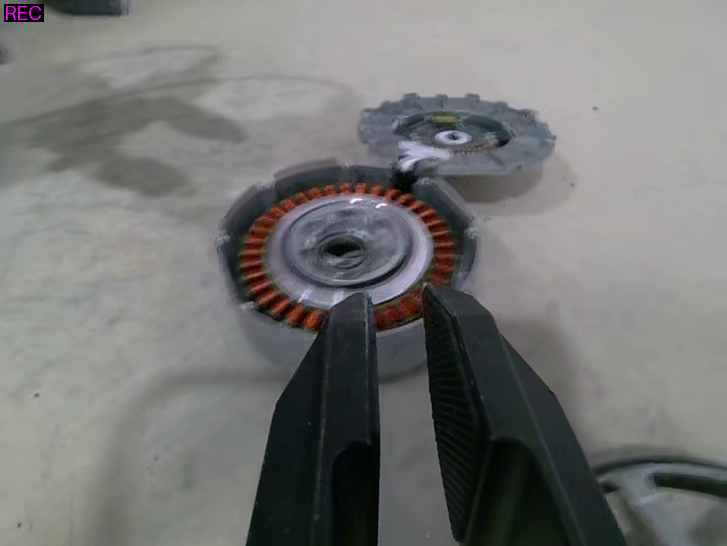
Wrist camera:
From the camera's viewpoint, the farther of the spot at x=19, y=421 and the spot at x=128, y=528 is the spot at x=19, y=421.
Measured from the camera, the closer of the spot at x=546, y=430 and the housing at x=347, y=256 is the spot at x=546, y=430.
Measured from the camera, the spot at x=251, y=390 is 15cm away.
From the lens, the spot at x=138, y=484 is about 13cm away.
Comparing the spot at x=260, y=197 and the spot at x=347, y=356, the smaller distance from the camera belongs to the spot at x=347, y=356.
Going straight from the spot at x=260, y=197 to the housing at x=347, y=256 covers 5cm.
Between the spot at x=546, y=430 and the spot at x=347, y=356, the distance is 3cm.
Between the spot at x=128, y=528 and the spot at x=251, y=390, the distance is 5cm.
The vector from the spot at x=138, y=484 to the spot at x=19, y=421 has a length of 5cm.
